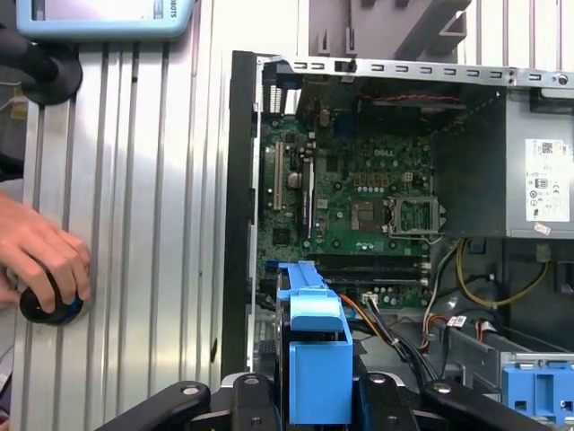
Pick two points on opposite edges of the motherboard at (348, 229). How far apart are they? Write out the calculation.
Real span ≈ 21.7 cm
Opposite edges: (346, 292), (352, 116)
Apparent span = √((352 - 346)² + (292 - 116)²) = 176 px
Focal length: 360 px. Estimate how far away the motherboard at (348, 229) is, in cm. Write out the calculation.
Depth = focal length · real span / apparent span = 360 · 21.7 / 176 = 44.4 cm
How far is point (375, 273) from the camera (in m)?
0.453
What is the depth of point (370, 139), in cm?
46.7
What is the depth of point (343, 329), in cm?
12.1
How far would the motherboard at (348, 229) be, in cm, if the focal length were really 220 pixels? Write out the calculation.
Depth = focal length · real span / apparent span = 220 · 21.7 / 176 = 27.1 cm
